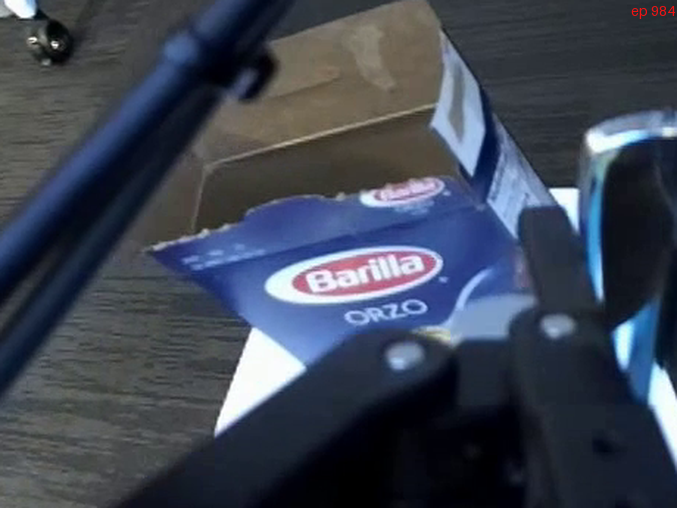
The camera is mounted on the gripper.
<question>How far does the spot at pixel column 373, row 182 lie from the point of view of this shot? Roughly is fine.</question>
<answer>0.3 metres.</answer>
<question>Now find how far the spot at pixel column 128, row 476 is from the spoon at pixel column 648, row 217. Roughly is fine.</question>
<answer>1.2 metres.</answer>
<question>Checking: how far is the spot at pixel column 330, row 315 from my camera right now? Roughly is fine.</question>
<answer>0.4 metres.</answer>
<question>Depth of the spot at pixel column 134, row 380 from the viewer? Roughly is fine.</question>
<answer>1.4 metres.</answer>
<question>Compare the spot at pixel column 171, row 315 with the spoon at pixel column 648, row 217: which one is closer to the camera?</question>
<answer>The spoon at pixel column 648, row 217.</answer>
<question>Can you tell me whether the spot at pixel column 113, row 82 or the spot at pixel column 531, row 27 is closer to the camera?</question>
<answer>The spot at pixel column 531, row 27.</answer>
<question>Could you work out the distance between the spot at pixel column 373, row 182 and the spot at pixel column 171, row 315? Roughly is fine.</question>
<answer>1.1 metres.</answer>
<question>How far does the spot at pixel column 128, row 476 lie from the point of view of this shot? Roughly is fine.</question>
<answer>1.3 metres.</answer>
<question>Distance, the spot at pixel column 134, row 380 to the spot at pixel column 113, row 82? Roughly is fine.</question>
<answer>0.6 metres.</answer>
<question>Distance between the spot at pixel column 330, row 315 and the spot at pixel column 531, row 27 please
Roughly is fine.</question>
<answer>1.1 metres.</answer>
